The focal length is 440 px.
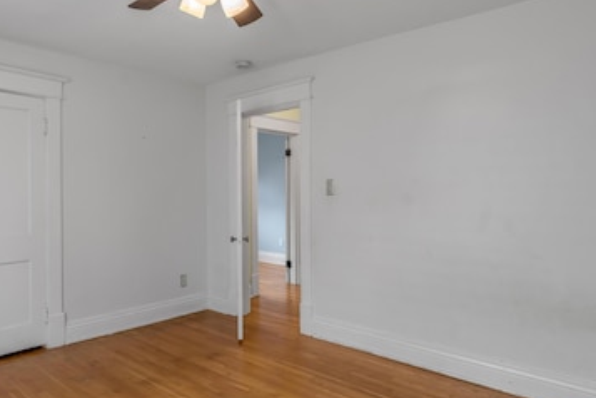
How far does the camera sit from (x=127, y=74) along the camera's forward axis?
4.12 meters

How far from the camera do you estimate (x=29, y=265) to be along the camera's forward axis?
339 cm

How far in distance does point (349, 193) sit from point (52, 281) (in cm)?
267

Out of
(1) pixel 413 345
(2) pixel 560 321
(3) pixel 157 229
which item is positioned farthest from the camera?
(3) pixel 157 229

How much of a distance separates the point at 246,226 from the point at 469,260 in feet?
7.68

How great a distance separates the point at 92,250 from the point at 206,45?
2086 millimetres

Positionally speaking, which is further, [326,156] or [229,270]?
[229,270]

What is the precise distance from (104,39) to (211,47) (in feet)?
2.81

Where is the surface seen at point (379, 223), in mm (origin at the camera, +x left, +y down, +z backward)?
(-638, 203, -3631)

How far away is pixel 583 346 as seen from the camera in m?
2.82

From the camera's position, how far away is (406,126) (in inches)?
138

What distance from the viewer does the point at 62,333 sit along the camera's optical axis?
11.6 ft

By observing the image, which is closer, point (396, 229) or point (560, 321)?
point (560, 321)

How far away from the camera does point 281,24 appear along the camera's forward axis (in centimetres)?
321

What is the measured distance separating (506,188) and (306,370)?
189 cm

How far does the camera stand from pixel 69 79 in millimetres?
3659

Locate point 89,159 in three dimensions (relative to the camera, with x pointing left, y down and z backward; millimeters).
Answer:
(1928, -358, -3812)

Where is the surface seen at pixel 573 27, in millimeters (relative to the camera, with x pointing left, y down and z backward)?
(-1639, -1029, -2892)

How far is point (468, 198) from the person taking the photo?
3.24 m

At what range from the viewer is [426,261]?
341cm

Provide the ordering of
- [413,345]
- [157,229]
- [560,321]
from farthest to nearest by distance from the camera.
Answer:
1. [157,229]
2. [413,345]
3. [560,321]

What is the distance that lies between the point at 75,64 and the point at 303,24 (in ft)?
6.79

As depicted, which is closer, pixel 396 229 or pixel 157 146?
pixel 396 229
